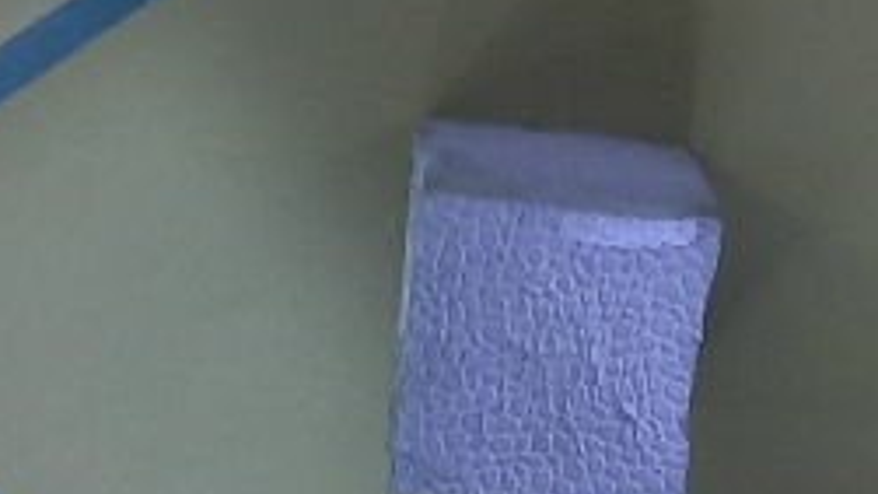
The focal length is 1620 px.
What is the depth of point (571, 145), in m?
0.336
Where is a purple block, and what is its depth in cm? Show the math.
Pixel: (561, 250)
Endpoints: (405, 309), (701, 336)
Size in pixels = √((701 − 405)² + (336 − 309)²) = 297 px
Actual size ≈ 5.3 cm
Distance = focal length × actual size / size in pixels = 1620 × 5.3 / 297 = 28.9 cm
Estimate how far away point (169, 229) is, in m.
0.350
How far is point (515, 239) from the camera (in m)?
0.287
